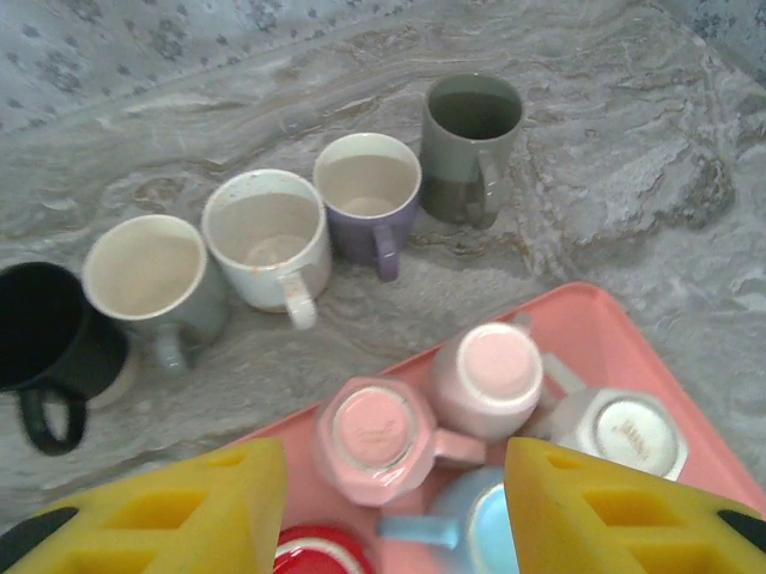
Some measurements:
After turning this image a quarter turn clockwise, is the grey mug at pixel (472, 110) below or above the handle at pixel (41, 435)?

below

Would turning the camera right reduce the error in centring the handle?

no

Which direction, right or left as seen in the image, should the black mug at pixel (38, 311) be nudged to get it farther from the grey mug at pixel (472, 110)?

left

Under the rule 'ignore the handle unless it is the farther of it and the purple mug at pixel (368, 173) from the lens', is the handle ignored?

yes

If they were exactly equal in size, which would fill less of the frame: the handle or the purple mug at pixel (368, 173)?

the purple mug

If the black mug at pixel (38, 311) were pushed a little toward the right edge of the frame, would it get farther from the centre?

no

